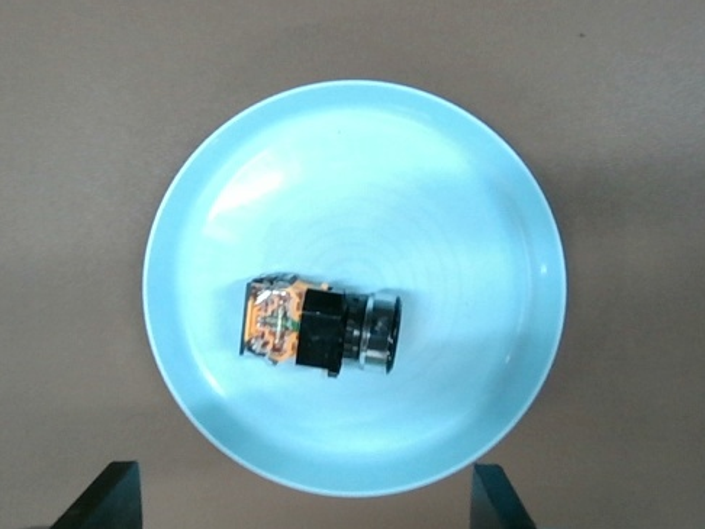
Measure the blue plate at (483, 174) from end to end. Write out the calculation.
Physical size ≈ 18.6 cm
Endpoints: (142, 288), (565, 288)
Size in pixels = 565 − 142 = 423 px
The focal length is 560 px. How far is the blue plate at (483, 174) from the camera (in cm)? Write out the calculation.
Distance from the camera = focal length × physical size ÷ size in pixels = 560 × 18.6 ÷ 423 = 24.6 cm
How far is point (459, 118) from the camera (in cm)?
23.7
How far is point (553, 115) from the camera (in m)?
0.25
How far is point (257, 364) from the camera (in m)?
0.27
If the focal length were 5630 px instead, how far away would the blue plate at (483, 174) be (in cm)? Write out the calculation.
Distance from the camera = focal length × physical size ÷ size in pixels = 5630 × 18.6 ÷ 423 = 247.6 cm
